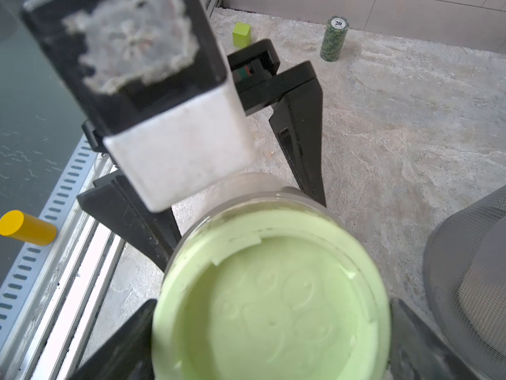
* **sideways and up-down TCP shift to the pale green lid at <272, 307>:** Right by 0.1 centimetres, up by 0.7 centimetres.
